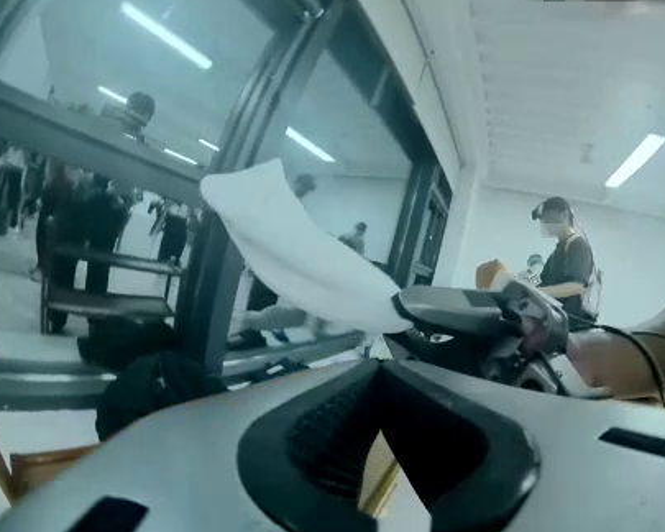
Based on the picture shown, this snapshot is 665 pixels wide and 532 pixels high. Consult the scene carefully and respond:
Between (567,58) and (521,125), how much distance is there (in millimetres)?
1049

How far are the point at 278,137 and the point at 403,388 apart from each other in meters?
0.844

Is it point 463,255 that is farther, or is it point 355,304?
point 463,255

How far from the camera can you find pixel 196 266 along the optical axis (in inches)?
32.10

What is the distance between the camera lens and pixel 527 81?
1.414m

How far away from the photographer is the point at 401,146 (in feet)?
6.380

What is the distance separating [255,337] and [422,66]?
2.068m

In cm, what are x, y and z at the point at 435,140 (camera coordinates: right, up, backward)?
(88.1, 109.9, -186.4)

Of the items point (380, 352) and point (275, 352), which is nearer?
point (275, 352)

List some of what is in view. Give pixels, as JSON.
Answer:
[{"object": "slipper", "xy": [298, 253]}]

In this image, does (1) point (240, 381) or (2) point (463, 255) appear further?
(2) point (463, 255)

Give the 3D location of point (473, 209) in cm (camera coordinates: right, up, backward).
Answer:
(189.0, 75.1, -293.0)

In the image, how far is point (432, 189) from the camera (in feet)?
7.301

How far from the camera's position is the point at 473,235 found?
10.962 ft

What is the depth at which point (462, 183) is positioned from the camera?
279.8 centimetres

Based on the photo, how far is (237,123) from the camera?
738 millimetres

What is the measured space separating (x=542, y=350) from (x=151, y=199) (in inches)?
34.33

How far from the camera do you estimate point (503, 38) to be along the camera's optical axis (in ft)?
3.789
